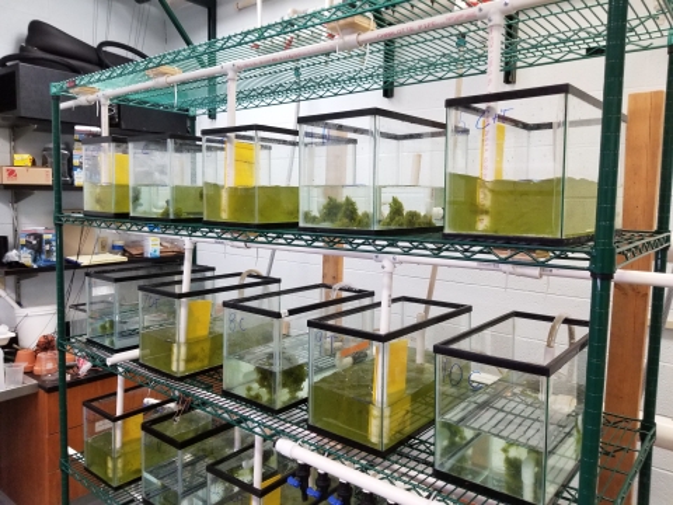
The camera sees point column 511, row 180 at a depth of 1.77 meters.
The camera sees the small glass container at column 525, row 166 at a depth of 1.80 meters.
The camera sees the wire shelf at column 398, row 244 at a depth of 1.95 meters.
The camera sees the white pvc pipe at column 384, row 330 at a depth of 2.02 meters.
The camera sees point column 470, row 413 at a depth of 1.93 meters.
